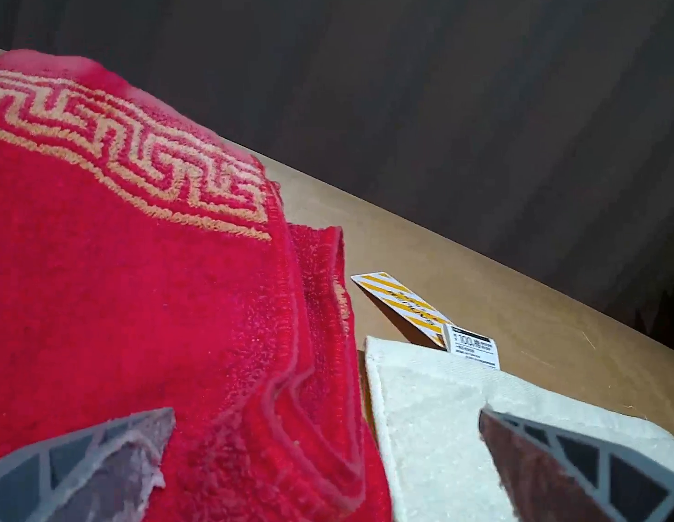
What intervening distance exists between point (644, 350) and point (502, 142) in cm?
56.3

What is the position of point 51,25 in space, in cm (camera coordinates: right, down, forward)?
(-51.2, -43.1, 74.0)

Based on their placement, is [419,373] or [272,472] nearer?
[272,472]

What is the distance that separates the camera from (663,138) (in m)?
0.944

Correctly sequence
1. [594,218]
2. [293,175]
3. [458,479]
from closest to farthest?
[458,479] < [293,175] < [594,218]

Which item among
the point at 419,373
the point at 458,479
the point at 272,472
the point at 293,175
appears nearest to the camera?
the point at 272,472

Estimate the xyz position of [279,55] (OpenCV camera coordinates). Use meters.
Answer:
(-0.107, -0.383, 0.830)

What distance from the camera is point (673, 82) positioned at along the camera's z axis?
2.865ft

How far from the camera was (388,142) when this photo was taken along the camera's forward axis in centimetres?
93.0

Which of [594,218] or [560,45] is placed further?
[594,218]

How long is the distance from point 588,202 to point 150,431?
3.718ft

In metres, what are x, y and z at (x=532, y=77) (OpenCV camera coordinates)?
(0.383, -0.365, 0.863)

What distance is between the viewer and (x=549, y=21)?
31.83 inches

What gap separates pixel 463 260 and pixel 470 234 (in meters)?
0.674

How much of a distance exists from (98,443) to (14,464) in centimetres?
1.6

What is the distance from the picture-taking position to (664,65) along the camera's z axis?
85.4 cm

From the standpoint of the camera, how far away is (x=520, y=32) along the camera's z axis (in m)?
0.818

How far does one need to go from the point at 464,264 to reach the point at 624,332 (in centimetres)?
26.4

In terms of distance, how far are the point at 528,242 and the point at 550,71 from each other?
395mm

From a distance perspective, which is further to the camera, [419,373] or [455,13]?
[455,13]

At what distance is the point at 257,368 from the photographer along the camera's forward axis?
13.7 cm

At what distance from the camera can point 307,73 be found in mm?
851

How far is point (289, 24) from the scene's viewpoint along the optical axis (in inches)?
31.61
